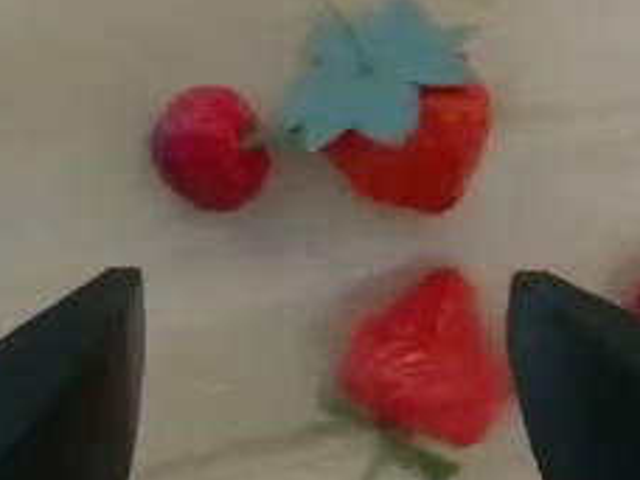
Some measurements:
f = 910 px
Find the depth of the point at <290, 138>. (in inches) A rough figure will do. 8
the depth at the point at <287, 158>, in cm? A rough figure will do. 20
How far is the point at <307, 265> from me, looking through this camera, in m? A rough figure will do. 0.20
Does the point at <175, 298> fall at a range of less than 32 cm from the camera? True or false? true
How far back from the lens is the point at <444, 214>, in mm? 201
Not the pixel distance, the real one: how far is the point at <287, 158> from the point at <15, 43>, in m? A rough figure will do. 0.07
